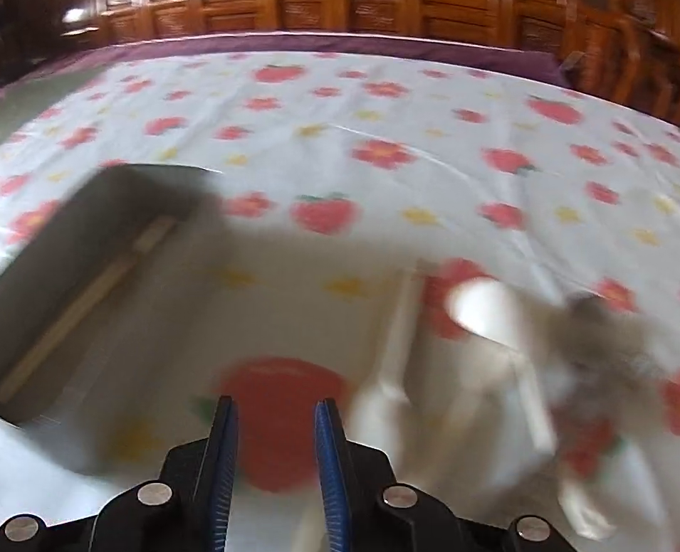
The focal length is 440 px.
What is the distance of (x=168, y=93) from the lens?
55.0 centimetres

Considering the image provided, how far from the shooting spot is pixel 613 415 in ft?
0.693

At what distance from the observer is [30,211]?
36.1cm

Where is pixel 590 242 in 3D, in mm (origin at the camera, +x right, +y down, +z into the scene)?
(206, -30, 317)

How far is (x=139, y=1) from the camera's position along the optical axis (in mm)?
1241

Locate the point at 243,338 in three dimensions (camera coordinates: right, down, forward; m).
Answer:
(-0.057, 0.037, 0.252)

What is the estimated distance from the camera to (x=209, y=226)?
0.262 meters

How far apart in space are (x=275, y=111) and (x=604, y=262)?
1.224ft

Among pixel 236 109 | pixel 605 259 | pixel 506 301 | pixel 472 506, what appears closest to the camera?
pixel 472 506

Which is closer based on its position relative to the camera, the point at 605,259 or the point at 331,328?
the point at 331,328

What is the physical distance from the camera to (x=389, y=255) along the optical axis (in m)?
0.302

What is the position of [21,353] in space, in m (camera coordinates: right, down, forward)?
(-0.215, 0.051, 0.238)

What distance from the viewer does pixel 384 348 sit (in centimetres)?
24.8

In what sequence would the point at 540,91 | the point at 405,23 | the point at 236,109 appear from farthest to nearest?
the point at 405,23, the point at 540,91, the point at 236,109

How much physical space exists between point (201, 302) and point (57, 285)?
0.389 feet

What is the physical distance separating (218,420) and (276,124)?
1.319 feet

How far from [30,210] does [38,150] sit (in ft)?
0.545

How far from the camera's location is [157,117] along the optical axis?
0.490 meters

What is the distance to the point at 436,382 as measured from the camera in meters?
0.231

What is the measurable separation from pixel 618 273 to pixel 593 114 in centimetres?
34.0

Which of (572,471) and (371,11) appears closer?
(572,471)

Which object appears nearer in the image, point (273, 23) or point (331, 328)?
point (331, 328)

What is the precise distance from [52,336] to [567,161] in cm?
48.9
